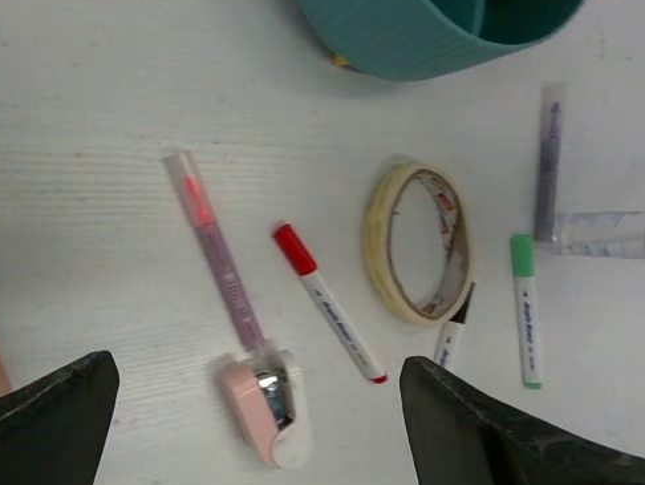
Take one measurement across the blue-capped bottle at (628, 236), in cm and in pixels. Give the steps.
Real size ~ 3.0 cm
Opposite edges: (628, 213), (628, 258)
Apparent size = 258 - 213 = 45 px
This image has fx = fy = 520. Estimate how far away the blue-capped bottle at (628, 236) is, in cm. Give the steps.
Distance = focal length * real size / apparent size = 520 * 3.0 / 45 = 34.7 cm
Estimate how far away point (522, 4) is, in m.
0.282
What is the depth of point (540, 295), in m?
0.408
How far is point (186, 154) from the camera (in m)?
0.269
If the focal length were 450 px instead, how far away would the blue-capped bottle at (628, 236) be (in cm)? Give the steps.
Distance = focal length * real size / apparent size = 450 * 3.0 / 45 = 30.0 cm
